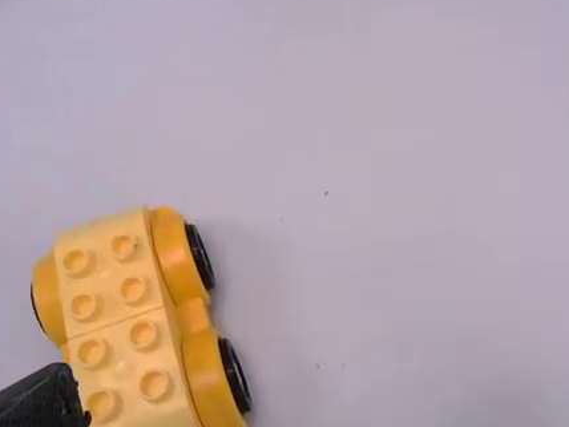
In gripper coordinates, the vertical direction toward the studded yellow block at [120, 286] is down.
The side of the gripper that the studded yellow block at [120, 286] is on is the left.
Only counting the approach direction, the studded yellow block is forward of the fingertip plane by 6.9 centimeters.
